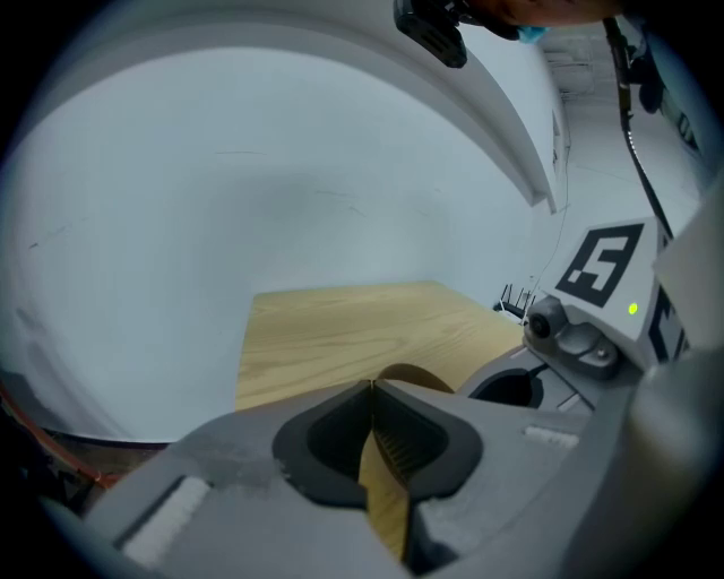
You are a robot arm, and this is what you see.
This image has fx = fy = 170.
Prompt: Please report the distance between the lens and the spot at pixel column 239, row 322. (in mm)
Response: Maybe 354 millimeters.

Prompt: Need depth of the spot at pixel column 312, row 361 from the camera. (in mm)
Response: Estimated at 219 millimeters.

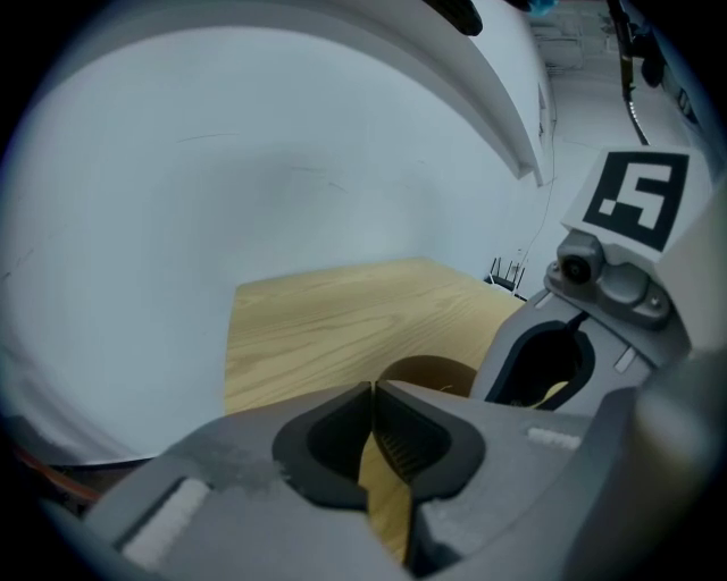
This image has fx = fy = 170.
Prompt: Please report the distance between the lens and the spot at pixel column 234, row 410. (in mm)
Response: Maybe 126 millimeters.

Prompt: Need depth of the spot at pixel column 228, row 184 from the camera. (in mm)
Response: Estimated at 224 millimeters.

